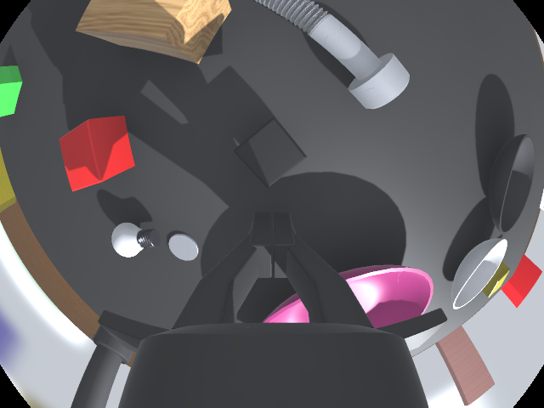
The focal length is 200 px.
Q: Could you work out how far sideways the hand has to go to line up with the coin located at x=184, y=246? In millimetres, please. No need to be exact. Reply in plain English.
A: My estimate is 60 mm left.
Q: How far do I need to slide sideways to line up with point x=382, y=197? In millimetres, please. No need to be exact. Reply in plain English.
A: About 71 mm right.
Q: If you want to line up with the bulb located at x=133, y=239, is it a left or a right move? Reply in plain English.
A: Left, that's it.
Q: Give the two-axis move, ignoring depth, that centers the gripper on the block located at x=167, y=25. In millimetres, please. No need to be exact. Reply in plain English.
A: That's 37 mm left and 98 mm up.
